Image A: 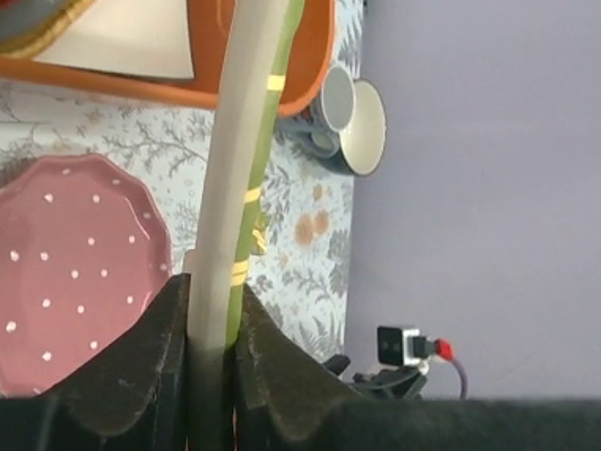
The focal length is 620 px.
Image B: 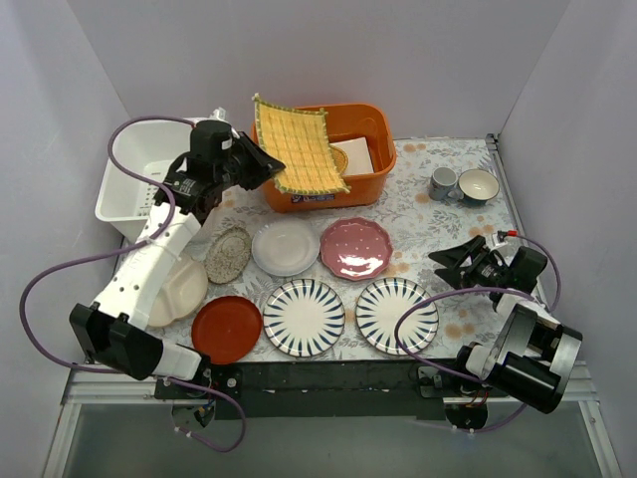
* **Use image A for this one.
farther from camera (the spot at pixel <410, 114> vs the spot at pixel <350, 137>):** The spot at pixel <410, 114>.
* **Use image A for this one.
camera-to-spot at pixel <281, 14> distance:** 87 millimeters.
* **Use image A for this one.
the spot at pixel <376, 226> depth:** 879 millimeters.
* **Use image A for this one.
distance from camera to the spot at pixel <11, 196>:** 414 millimeters.
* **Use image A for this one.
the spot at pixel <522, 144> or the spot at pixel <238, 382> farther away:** The spot at pixel <522, 144>.
